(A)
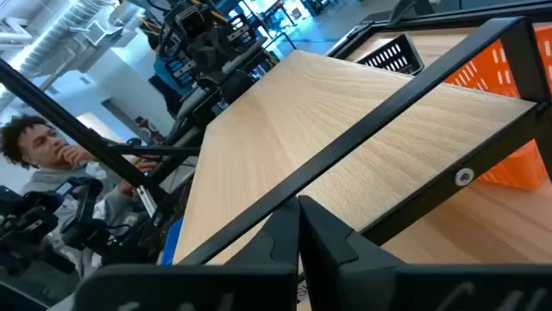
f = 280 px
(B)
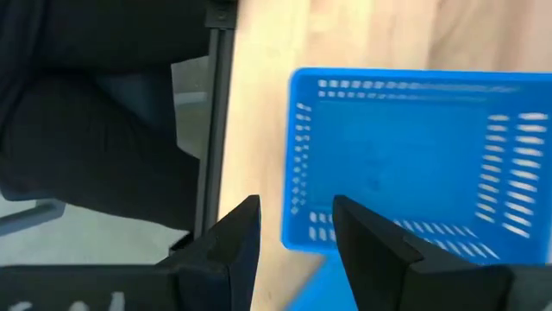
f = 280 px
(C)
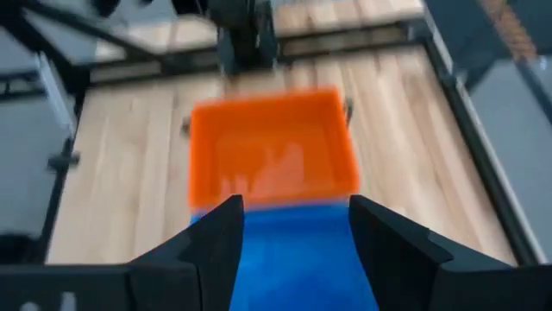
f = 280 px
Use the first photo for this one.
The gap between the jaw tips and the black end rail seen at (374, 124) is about 41 millimeters.
